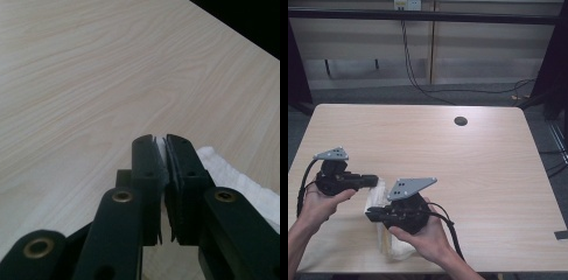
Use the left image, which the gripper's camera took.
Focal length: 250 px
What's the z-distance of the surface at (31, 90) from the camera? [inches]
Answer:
Looks like 10 in.
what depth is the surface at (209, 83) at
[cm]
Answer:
Somewhere near 38 cm.
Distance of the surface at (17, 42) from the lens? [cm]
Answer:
Roughly 30 cm from the viewpoint.
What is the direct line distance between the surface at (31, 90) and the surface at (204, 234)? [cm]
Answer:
Looks like 24 cm.
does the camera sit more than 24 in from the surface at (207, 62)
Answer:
Nope.
